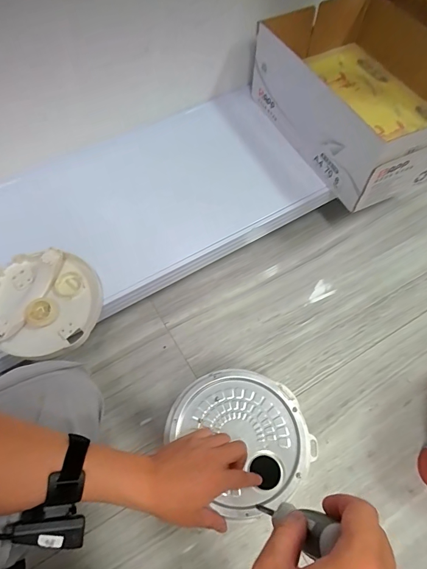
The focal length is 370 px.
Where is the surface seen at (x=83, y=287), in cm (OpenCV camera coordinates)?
(-24.6, 0.6, 68.7)

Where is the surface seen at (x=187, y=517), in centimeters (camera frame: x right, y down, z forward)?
(-2.9, 26.2, 40.8)

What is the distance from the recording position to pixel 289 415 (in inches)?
20.95

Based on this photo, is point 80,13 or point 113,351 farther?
point 113,351

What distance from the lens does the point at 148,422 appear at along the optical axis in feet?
2.331

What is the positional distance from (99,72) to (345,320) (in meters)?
0.736

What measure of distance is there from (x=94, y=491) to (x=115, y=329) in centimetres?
44.2

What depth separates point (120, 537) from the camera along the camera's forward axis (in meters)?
0.612

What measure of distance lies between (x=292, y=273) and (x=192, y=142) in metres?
0.426

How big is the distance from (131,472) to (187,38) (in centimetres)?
84.6

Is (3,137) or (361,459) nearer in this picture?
(361,459)

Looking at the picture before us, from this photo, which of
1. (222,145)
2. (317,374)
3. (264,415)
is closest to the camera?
(264,415)

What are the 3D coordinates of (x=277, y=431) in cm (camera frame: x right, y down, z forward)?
(9.1, 20.9, 52.2)

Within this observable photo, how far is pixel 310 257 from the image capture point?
2.940 feet

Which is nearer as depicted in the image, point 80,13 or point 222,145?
point 80,13

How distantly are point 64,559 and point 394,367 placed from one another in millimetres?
706

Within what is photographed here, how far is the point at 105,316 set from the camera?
27.77 inches

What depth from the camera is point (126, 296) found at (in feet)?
2.301

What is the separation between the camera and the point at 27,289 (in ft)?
2.218

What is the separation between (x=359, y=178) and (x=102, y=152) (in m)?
0.572

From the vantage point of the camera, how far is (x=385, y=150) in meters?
0.656

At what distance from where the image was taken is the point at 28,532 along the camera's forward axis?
1.183ft

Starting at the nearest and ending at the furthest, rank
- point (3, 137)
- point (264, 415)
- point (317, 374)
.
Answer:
point (264, 415)
point (317, 374)
point (3, 137)
